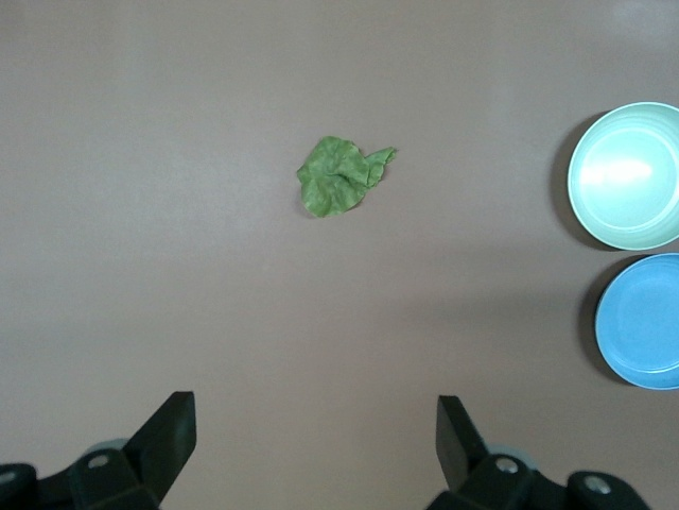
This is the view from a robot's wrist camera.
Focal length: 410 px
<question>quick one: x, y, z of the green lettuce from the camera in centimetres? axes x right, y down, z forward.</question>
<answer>-0.4, -11.4, 56.8</answer>
